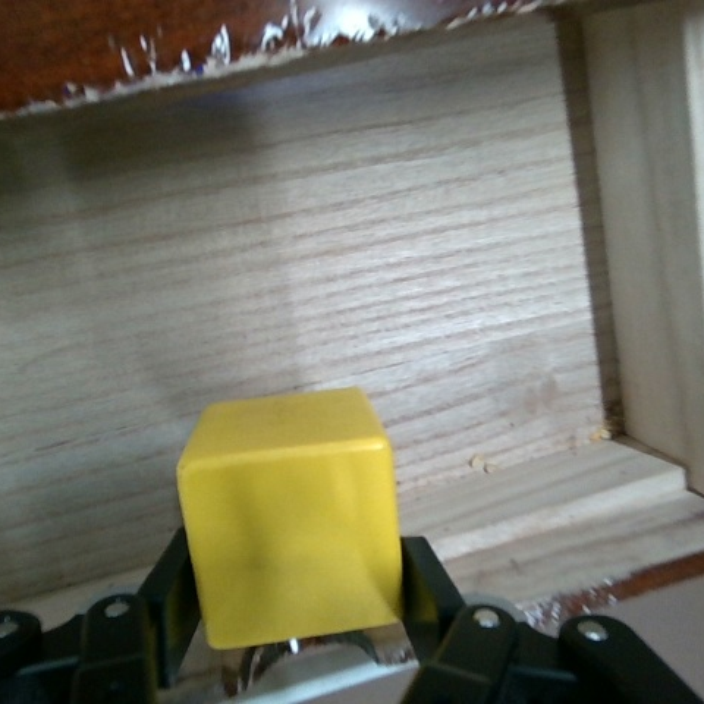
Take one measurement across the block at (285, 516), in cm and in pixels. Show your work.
Physical size ≈ 4.8 cm
Opposite edges: (187, 532), (397, 499)
Size in pixels = √((397 - 187)² + (532 - 499)²) = 213 px
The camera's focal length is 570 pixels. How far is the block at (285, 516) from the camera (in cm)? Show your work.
Depth = focal length · physical size / size in pixels = 570 · 4.8 / 213 = 12.8 cm
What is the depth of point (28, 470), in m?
0.199
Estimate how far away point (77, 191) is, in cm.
18.8
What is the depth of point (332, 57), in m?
0.133
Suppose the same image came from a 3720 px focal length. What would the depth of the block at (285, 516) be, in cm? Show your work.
Depth = focal length · physical size / size in pixels = 3720 · 4.8 / 213 = 83.8 cm
